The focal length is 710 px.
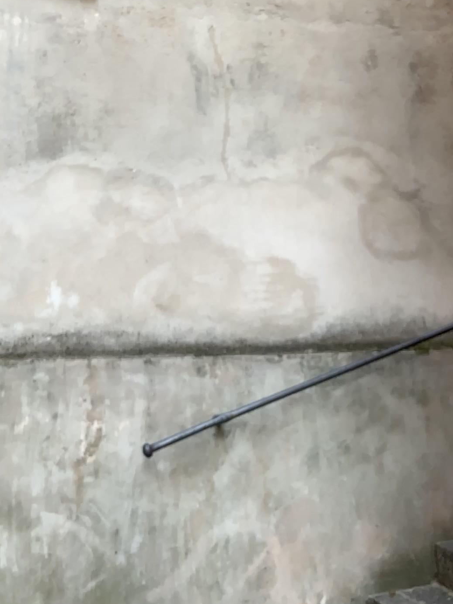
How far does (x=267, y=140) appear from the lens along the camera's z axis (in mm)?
3107

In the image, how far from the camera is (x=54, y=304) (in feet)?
9.03

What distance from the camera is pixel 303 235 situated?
3.06 meters

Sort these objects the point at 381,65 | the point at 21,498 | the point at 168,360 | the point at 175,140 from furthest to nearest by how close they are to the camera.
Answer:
the point at 381,65 → the point at 175,140 → the point at 168,360 → the point at 21,498

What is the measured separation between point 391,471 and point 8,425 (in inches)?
59.7

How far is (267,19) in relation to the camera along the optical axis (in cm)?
317

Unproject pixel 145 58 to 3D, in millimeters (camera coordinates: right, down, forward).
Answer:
(-347, -1046, 3020)

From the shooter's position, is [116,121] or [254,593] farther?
[116,121]

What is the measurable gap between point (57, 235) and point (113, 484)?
991 mm

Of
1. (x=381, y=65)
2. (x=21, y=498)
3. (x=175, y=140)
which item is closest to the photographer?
(x=21, y=498)

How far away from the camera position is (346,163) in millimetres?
3172

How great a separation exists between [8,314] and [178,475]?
0.89m

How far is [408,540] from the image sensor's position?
9.36 feet

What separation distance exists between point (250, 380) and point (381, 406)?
1.86 ft

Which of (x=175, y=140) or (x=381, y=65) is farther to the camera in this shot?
(x=381, y=65)

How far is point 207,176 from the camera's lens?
9.91ft

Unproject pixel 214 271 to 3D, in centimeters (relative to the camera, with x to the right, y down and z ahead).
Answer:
(-5, -13, 294)

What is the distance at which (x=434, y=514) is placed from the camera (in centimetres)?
290

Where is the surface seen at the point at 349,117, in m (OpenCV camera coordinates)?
(0.56, -0.85, 3.21)

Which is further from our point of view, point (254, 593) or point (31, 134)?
point (31, 134)

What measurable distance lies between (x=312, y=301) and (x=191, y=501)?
96 centimetres

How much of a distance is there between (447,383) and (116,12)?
83.6 inches

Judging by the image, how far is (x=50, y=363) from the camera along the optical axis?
2682 millimetres
